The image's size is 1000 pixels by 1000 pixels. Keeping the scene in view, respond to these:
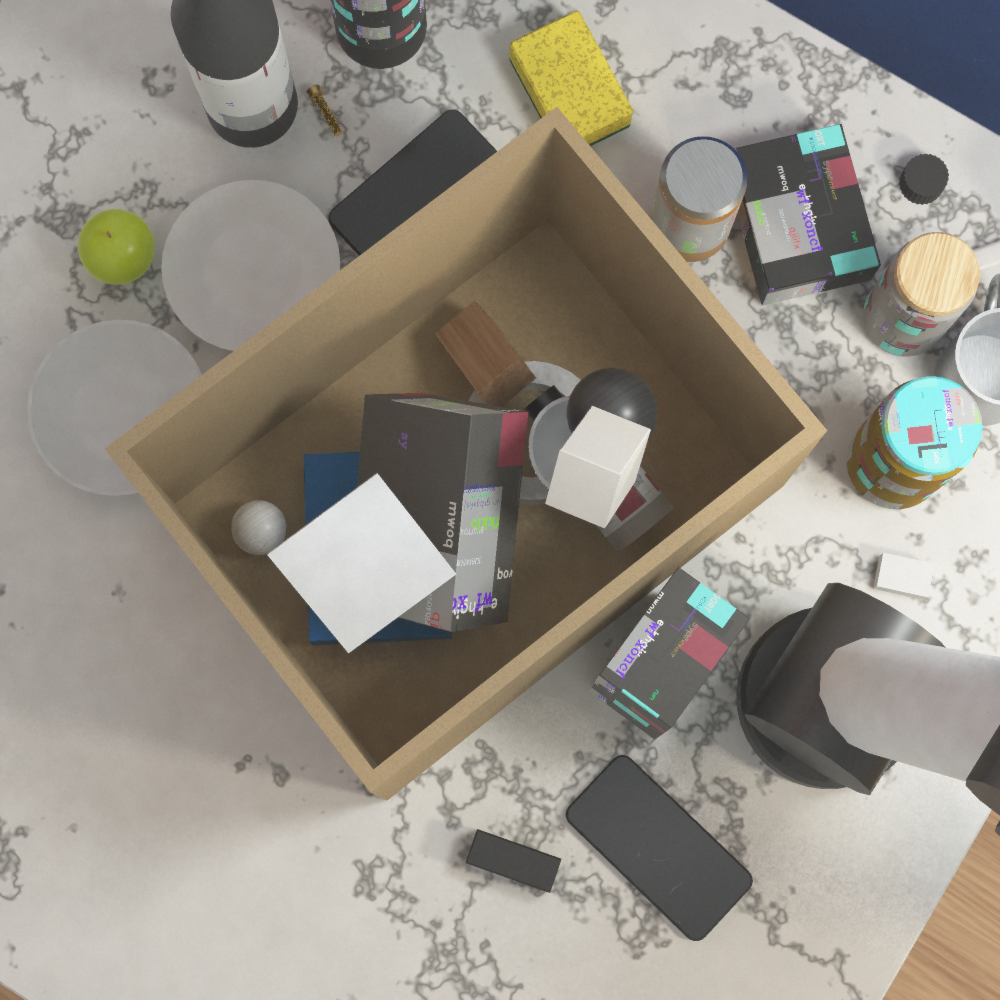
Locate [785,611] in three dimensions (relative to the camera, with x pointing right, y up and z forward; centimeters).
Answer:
(22.6, -8.8, 161.9)

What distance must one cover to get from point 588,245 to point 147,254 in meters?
0.35

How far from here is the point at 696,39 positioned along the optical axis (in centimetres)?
169.9

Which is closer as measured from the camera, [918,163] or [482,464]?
[482,464]

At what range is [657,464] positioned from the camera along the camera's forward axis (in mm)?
1635

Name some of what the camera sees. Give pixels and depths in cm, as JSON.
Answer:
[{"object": "box", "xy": [597, 466], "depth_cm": 141.0}, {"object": "phone", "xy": [410, 180], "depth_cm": 166.9}]

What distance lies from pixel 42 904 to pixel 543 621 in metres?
0.44

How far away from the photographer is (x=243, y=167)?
1.68 m

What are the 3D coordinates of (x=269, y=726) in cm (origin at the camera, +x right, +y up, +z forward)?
(-18.0, -17.7, 160.2)

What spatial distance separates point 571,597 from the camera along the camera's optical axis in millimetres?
1617

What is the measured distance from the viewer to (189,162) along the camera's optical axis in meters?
1.68

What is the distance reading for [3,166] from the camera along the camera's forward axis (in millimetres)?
1679

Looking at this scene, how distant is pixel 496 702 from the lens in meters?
1.48

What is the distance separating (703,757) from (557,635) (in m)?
0.26

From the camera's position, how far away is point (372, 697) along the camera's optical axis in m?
1.60

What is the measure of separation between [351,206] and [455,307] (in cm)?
11.9

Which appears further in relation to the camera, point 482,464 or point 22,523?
point 22,523
